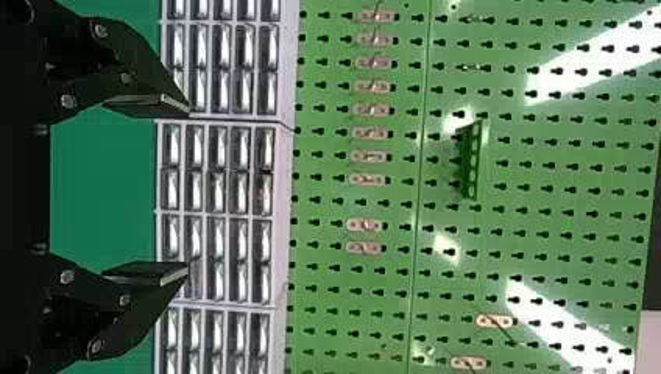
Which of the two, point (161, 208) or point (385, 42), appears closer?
point (161, 208)

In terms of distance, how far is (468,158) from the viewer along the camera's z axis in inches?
27.66

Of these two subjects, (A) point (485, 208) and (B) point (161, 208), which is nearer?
(B) point (161, 208)

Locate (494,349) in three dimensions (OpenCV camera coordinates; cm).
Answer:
(36.4, 35.7, 74.5)

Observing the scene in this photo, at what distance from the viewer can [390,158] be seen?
2.440 feet

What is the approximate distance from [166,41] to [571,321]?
99.8 centimetres

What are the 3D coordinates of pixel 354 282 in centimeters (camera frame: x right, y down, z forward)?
(5.0, 20.7, 75.1)

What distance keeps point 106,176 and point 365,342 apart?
23.92 inches

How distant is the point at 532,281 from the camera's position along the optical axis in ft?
2.401

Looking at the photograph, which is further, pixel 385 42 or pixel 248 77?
pixel 385 42

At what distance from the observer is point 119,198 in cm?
51.1

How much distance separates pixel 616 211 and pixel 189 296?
0.888 meters

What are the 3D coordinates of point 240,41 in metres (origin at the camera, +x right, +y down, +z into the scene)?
(-0.159, -0.260, 0.585)

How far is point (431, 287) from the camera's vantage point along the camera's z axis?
743mm

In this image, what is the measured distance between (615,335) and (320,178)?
0.733m

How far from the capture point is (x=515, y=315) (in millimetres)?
739

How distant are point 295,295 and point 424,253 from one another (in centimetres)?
30.6

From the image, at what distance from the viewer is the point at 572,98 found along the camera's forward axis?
706 mm

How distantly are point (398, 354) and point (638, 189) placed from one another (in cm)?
62.7

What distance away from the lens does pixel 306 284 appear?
758 millimetres

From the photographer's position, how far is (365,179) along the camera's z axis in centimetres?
73.6
